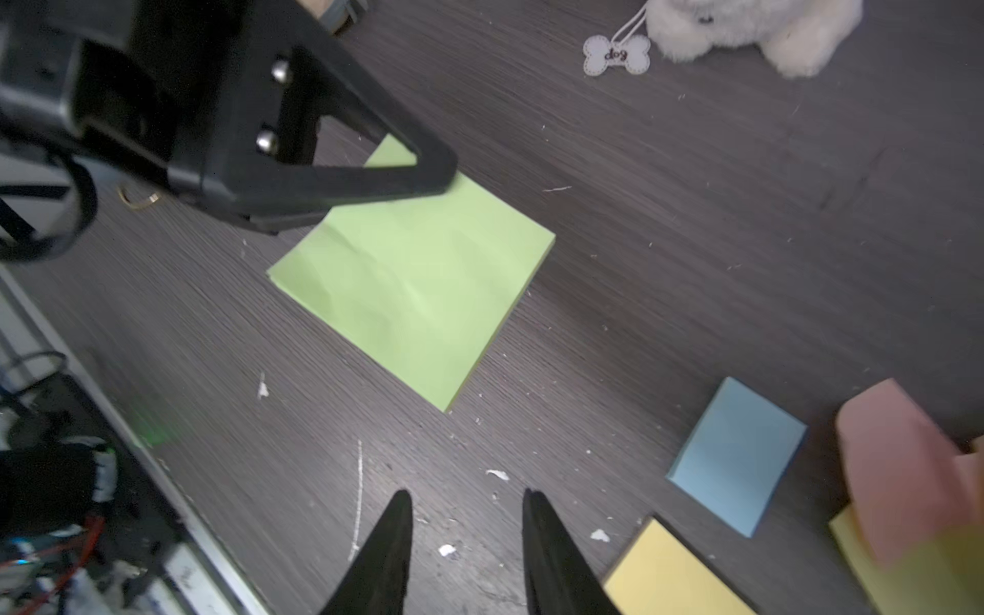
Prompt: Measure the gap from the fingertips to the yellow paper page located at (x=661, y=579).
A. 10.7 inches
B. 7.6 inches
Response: B

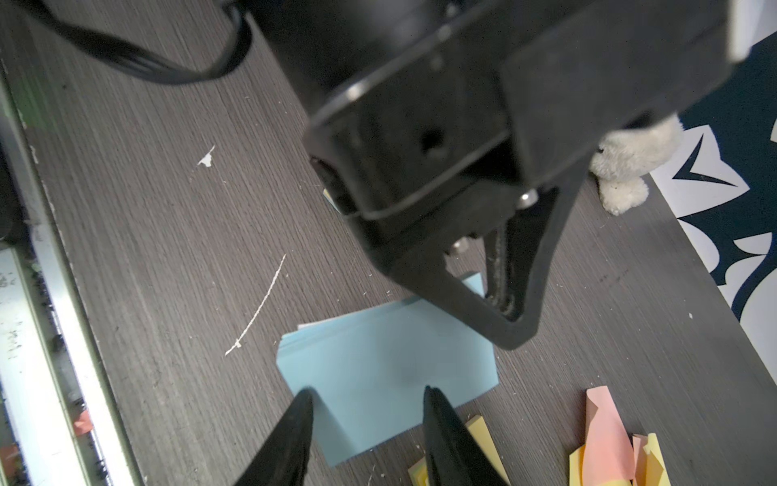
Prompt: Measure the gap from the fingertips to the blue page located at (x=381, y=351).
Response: 0.6 inches

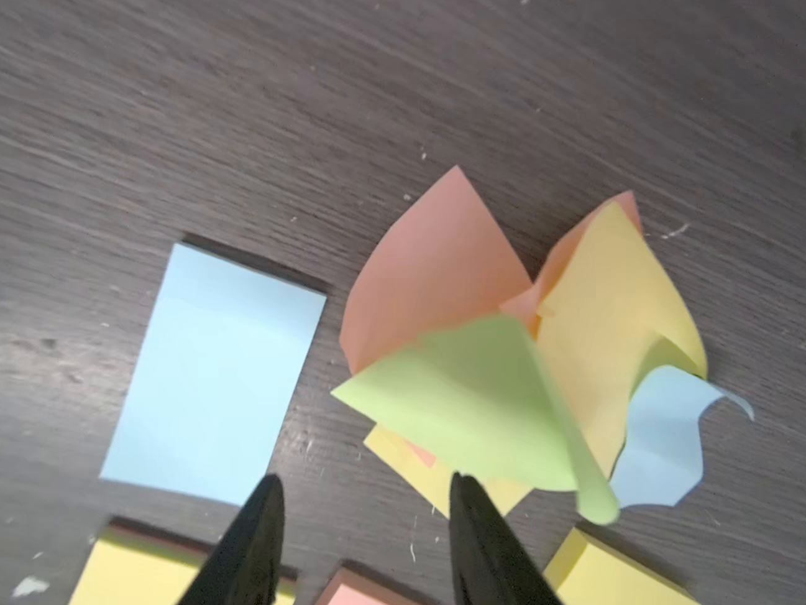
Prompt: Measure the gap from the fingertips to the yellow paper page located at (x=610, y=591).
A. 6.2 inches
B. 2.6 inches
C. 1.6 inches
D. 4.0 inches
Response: A

